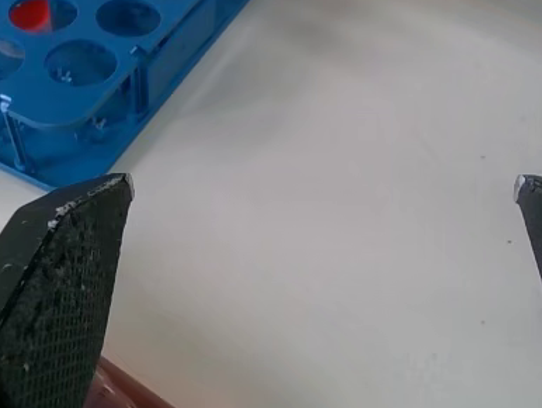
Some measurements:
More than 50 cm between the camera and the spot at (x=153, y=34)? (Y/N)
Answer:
N
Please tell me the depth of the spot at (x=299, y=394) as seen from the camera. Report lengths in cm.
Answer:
20.5 cm, roughly.
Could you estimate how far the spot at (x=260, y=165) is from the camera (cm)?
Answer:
It's roughly 26.0 cm from the lens.
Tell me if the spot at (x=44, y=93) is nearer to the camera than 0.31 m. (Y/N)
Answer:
Y
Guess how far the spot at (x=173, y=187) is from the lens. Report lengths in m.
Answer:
That's 0.245 m.
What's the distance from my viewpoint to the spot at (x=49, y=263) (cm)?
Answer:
The depth is 7.0 cm.
